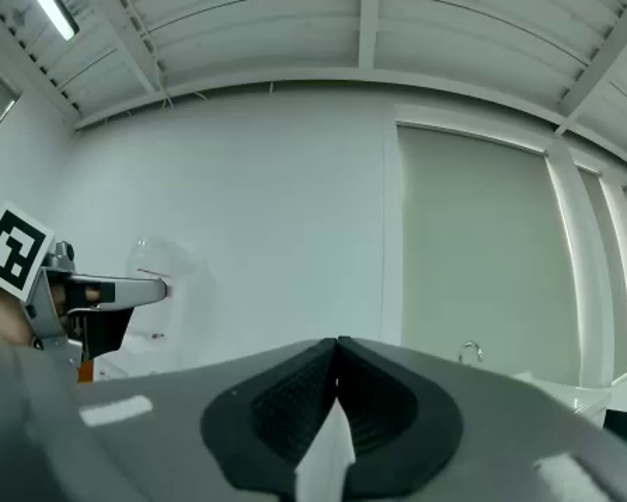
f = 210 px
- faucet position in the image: <470, 354>
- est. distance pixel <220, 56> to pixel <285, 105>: 73.0 centimeters
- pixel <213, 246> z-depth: 106.9 centimeters
